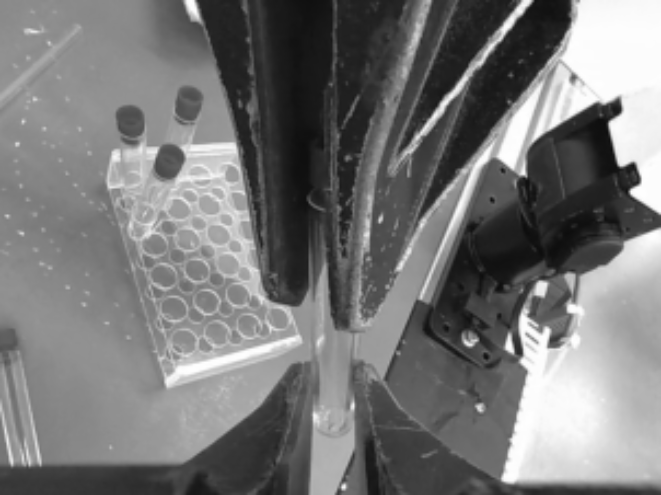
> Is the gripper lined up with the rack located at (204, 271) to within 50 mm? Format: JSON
{"value": false}
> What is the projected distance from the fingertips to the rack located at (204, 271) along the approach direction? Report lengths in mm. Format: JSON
{"value_mm": 125}
